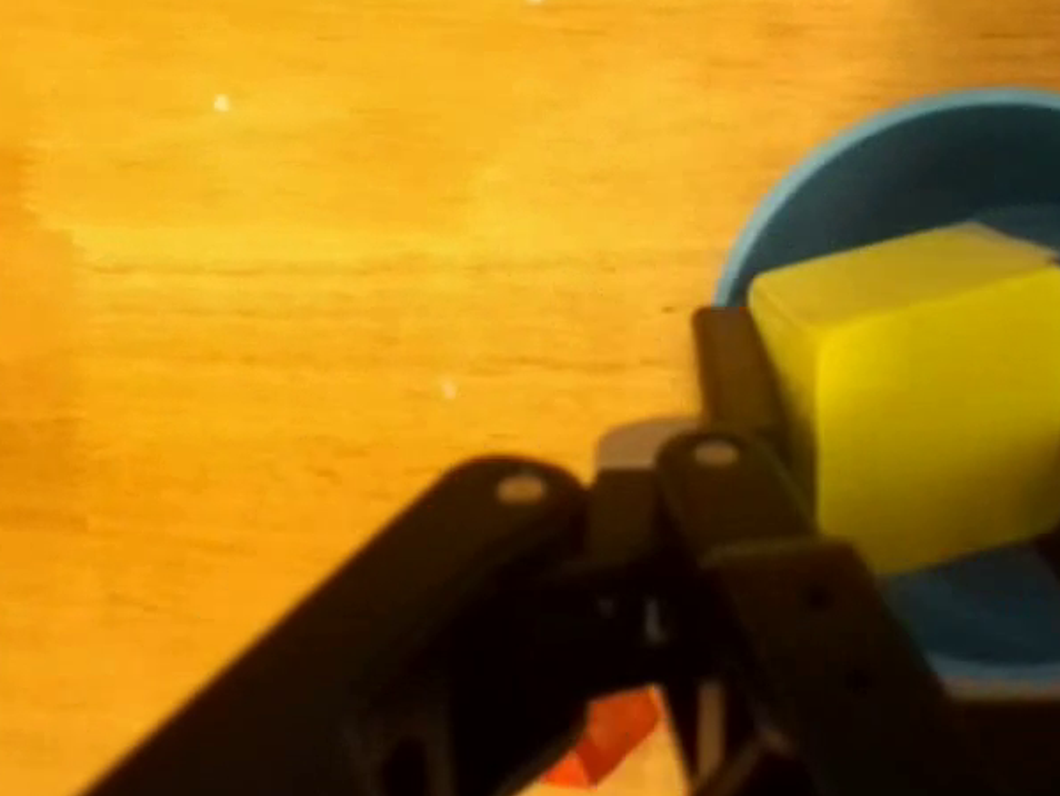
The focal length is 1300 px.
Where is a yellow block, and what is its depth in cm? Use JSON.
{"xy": [917, 330], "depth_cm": 14.0}
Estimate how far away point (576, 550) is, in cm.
12.0
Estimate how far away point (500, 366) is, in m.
0.301
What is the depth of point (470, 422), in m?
0.304
